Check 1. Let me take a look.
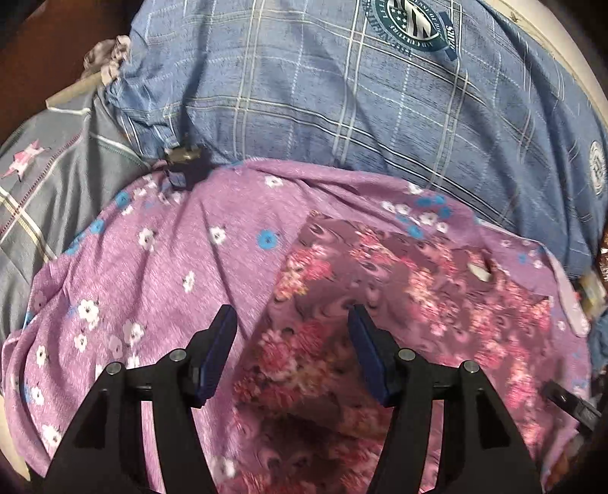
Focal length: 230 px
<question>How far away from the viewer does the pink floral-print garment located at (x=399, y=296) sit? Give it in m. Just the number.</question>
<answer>0.171</answer>
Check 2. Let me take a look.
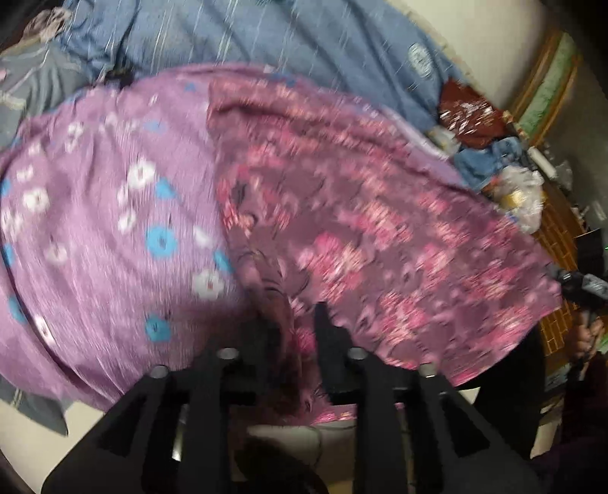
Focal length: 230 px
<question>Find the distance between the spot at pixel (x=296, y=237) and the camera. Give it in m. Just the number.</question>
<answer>0.182</answer>
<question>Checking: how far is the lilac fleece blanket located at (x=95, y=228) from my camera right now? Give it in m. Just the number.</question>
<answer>0.120</answer>
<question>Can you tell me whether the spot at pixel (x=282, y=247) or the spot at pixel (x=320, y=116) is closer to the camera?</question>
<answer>spot at pixel (x=282, y=247)</answer>
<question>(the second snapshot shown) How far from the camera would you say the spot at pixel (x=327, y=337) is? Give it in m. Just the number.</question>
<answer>0.097</answer>
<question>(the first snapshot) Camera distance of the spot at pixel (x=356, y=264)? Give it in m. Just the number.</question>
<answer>0.193</answer>
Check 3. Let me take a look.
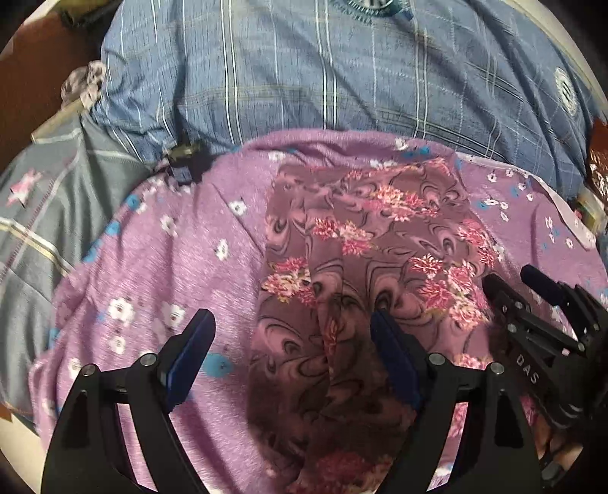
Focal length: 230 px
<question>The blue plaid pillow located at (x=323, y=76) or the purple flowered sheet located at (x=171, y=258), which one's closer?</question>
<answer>purple flowered sheet</answer>
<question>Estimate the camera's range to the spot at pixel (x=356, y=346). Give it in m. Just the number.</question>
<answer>0.111</answer>
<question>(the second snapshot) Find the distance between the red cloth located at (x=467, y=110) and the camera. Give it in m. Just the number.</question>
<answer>0.558</answer>
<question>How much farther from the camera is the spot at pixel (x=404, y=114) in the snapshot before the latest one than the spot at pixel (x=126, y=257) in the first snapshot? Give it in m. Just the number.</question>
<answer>0.409</answer>
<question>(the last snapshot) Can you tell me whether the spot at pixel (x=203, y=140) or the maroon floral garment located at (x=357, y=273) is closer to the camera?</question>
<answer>maroon floral garment located at (x=357, y=273)</answer>
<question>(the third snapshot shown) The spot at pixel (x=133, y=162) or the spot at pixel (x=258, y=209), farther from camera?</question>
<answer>spot at pixel (x=133, y=162)</answer>
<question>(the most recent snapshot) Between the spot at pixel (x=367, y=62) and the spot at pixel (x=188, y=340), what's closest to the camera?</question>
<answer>spot at pixel (x=188, y=340)</answer>
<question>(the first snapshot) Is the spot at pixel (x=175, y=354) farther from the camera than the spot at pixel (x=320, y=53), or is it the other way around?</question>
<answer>spot at pixel (x=320, y=53)</answer>
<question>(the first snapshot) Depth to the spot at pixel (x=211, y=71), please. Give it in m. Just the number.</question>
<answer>0.255</answer>
